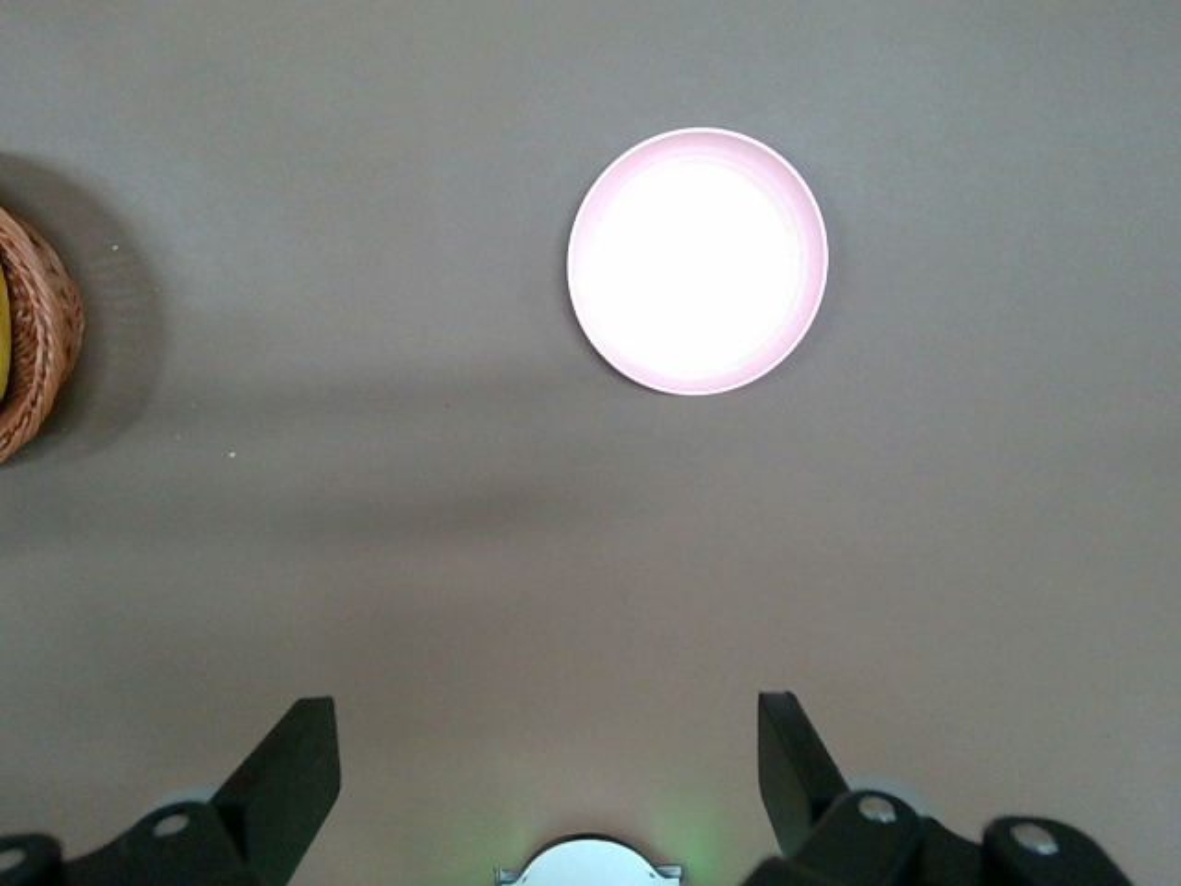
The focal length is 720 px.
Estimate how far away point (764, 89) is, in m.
0.526
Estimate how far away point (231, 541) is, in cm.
62.1
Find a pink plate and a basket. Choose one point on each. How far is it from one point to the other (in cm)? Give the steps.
Pink plate: at (698, 261), depth ~ 54.9 cm
Basket: at (32, 353), depth ~ 55.9 cm
Difference in the image plane ~ 52.9 cm
Depth difference = 55.9 - 54.9 = 1.0 cm
Distance = sqrt(difference in the image plane**2 + depth difference**2) = sqrt(52.9**2 + 1.0**2) = 52.9 cm
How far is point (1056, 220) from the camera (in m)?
0.544
